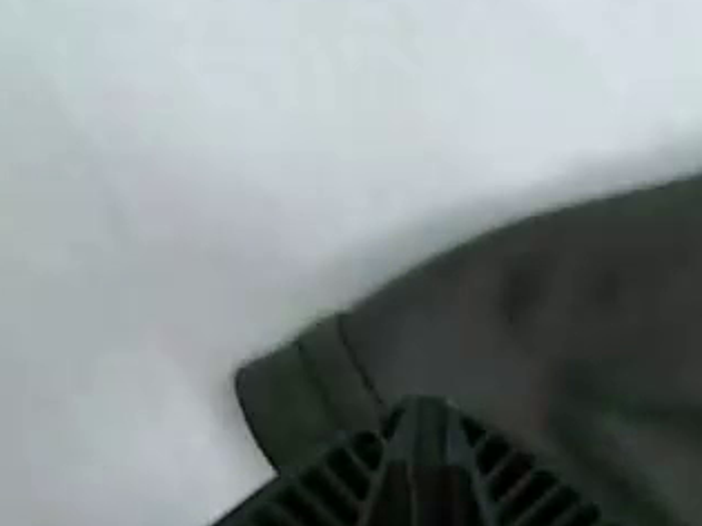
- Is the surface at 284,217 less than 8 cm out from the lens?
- No
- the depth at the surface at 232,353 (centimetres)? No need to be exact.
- 16 cm from the camera.
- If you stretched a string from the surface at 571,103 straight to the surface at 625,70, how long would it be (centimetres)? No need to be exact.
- I'd say 1 cm.
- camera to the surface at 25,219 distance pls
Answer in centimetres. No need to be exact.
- 16 cm, roughly.
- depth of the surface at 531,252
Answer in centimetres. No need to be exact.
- Depth: 15 cm.
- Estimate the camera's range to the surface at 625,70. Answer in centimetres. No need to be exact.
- Its depth is about 14 cm.
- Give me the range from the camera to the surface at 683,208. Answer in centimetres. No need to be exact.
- 15 cm or so.
